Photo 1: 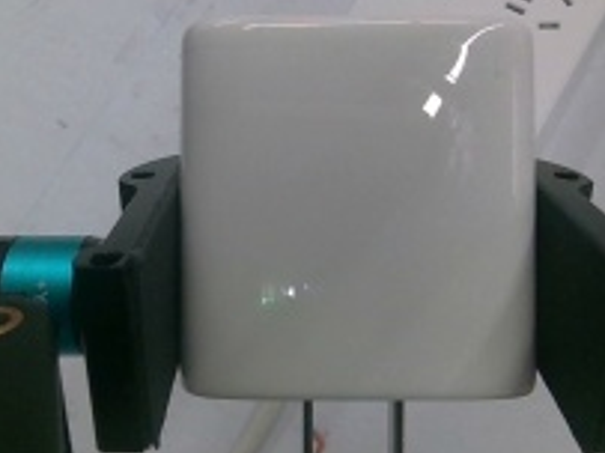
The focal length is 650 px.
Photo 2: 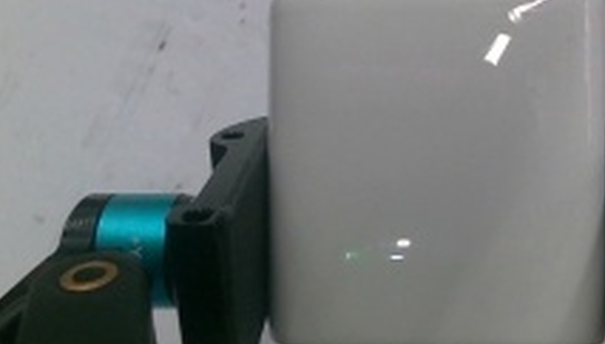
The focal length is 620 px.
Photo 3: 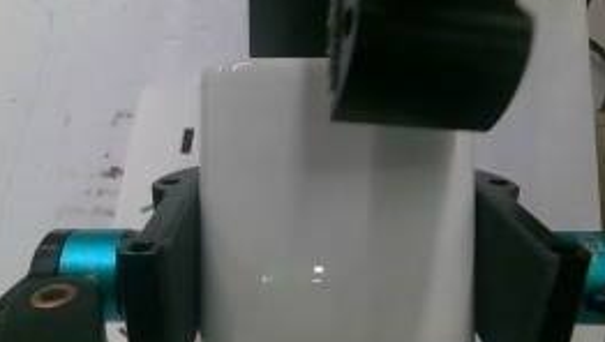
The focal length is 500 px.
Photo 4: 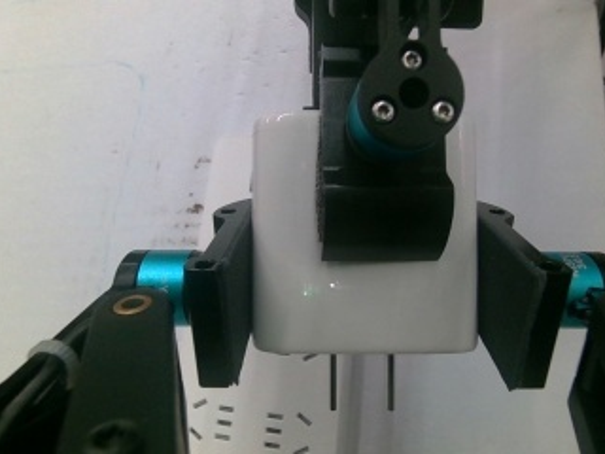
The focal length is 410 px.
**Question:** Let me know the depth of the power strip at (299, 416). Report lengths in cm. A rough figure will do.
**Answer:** 19 cm

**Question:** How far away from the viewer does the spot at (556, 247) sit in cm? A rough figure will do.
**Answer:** 21 cm

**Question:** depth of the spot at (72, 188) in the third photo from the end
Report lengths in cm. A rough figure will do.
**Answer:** 28 cm

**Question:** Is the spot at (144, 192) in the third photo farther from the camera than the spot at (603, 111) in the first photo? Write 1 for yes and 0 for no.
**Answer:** 0

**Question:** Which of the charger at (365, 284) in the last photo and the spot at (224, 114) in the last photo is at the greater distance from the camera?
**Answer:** the spot at (224, 114) in the last photo

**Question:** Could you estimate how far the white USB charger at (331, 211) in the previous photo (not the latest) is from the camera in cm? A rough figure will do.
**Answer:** 8 cm

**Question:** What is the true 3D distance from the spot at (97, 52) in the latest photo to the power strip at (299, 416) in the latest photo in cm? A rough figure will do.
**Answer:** 31 cm

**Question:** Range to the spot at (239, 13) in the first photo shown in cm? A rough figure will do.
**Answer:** 29 cm

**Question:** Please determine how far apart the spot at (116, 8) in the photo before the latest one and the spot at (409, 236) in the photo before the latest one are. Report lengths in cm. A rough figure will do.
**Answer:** 28 cm

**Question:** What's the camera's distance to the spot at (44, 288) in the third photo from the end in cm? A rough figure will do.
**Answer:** 7 cm

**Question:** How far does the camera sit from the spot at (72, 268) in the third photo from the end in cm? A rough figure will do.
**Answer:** 7 cm

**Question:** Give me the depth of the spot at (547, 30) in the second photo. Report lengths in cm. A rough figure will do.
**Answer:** 8 cm

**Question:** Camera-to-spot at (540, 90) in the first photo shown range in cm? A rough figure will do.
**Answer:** 24 cm

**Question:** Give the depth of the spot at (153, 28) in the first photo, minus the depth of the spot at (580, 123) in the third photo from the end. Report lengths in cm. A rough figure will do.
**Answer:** 21 cm

